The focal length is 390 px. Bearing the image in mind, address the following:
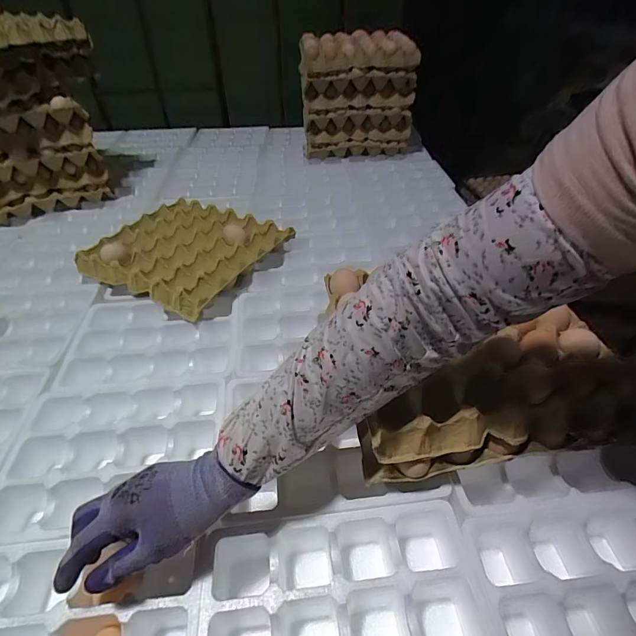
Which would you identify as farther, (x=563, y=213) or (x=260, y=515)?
(x=260, y=515)

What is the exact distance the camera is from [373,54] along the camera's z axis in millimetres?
1082

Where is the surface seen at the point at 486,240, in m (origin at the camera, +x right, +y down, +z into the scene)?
(0.112, -0.052, 0.259)

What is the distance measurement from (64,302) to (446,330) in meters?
0.641

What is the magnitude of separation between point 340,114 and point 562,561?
116.5 centimetres

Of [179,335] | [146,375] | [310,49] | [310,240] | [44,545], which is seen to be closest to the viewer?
[44,545]

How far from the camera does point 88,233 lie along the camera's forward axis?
867 millimetres

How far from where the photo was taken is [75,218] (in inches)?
36.16

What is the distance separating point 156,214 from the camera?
82.6cm

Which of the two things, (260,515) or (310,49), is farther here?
(310,49)

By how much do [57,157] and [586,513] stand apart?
3.679 feet

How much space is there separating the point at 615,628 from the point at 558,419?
0.191 meters

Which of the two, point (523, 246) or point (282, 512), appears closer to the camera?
point (523, 246)

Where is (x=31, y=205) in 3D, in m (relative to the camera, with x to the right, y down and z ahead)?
(-0.655, -0.256, 0.893)

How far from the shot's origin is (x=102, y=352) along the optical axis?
0.575m

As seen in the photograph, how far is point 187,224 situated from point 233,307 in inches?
10.14

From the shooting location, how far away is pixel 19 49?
74.4cm

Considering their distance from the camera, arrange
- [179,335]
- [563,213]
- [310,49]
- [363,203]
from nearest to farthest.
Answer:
[563,213] < [179,335] < [363,203] < [310,49]

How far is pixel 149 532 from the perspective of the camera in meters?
0.304

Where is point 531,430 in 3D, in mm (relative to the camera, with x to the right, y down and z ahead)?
(214, 113, 391)

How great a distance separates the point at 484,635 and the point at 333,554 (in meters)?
0.138

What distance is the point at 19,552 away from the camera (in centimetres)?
37.2

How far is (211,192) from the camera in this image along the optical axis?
3.376ft
